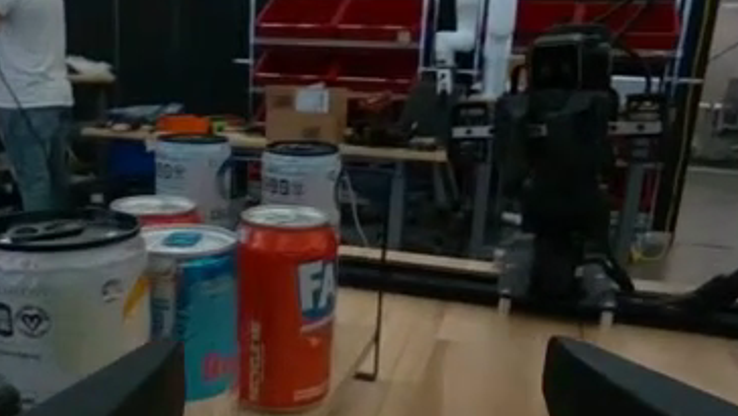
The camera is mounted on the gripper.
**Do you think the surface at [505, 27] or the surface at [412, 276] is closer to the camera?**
the surface at [412, 276]

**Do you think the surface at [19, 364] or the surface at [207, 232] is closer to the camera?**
the surface at [19, 364]

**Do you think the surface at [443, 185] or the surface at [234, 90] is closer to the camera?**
the surface at [443, 185]

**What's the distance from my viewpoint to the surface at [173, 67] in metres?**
4.28 m

